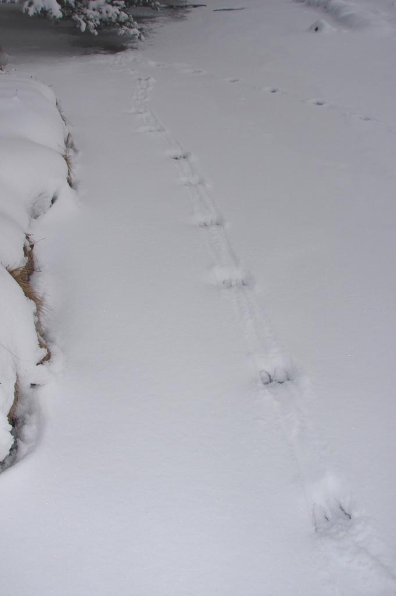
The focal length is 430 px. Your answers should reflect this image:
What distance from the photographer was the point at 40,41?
6727mm

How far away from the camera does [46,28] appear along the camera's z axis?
7.27 m

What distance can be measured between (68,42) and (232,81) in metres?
3.43

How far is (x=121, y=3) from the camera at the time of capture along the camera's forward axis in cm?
627

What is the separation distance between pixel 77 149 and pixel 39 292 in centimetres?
182

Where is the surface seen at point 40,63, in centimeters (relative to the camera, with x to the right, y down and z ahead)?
(-211, -314, 574)

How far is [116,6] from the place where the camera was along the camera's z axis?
6.36m

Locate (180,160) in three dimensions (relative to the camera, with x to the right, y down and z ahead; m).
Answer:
(-0.13, -1.03, 3.22)

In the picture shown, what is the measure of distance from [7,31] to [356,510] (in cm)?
855

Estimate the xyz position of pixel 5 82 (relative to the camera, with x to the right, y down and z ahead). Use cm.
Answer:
(-151, -169, 337)

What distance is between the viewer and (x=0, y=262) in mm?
1729

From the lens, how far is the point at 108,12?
20.0 feet

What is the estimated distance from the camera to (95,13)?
6.01 m

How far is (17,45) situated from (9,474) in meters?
7.17

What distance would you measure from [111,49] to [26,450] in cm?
658

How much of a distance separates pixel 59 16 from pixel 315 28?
363 cm

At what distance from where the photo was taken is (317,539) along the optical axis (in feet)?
3.84

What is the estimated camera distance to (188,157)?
128 inches
